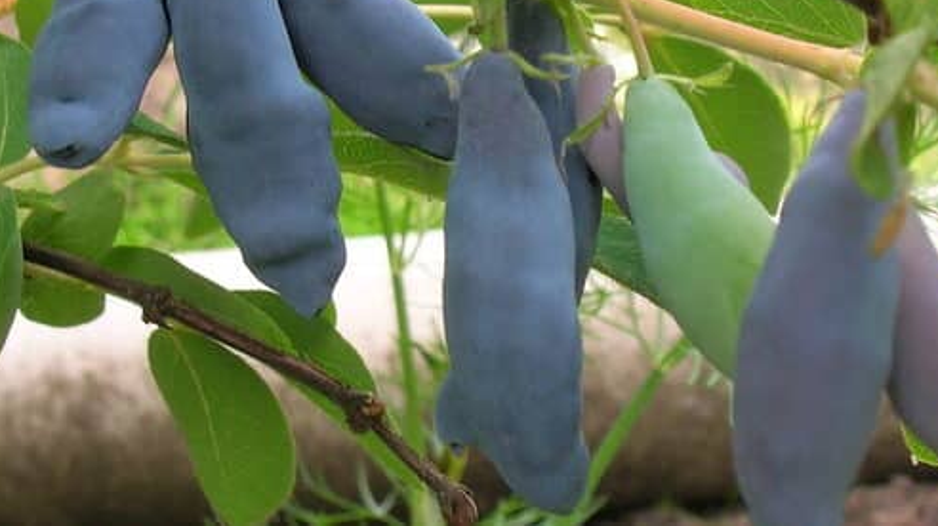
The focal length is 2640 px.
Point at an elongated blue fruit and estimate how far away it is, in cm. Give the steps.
Location: (511, 294)
Opposite edges: (492, 54), (534, 504)
Size in the image = √((534 − 492)² + (504 − 54)²) = 452 px
Real size ≈ 2.5 cm
Depth = focal length × real size / size in the image = 2640 × 2.5 / 452 = 14.6 cm
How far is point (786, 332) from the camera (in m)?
0.133
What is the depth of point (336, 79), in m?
0.162
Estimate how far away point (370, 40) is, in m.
0.160
